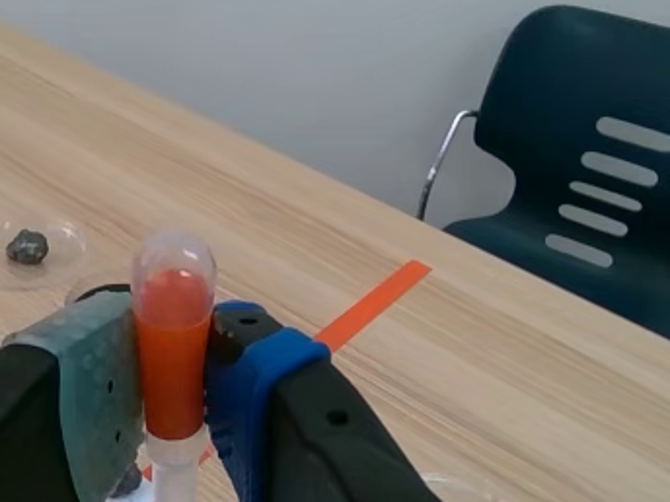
How far away from the viewer does the spot at 669,423 sit? Roughly is fine. Use a full sentence. -> The spot at 669,423 lies at roughly 22 inches from the camera.
The spot at 51,372 — depth? Roughly is fine. Use a full sentence. -> In this image, the depth of the spot at 51,372 is roughly 3 inches.
distance from camera to the spot at 295,152? Roughly is fine. Use a full sentence. -> In this image, the depth of the spot at 295,152 is roughly 53 inches.
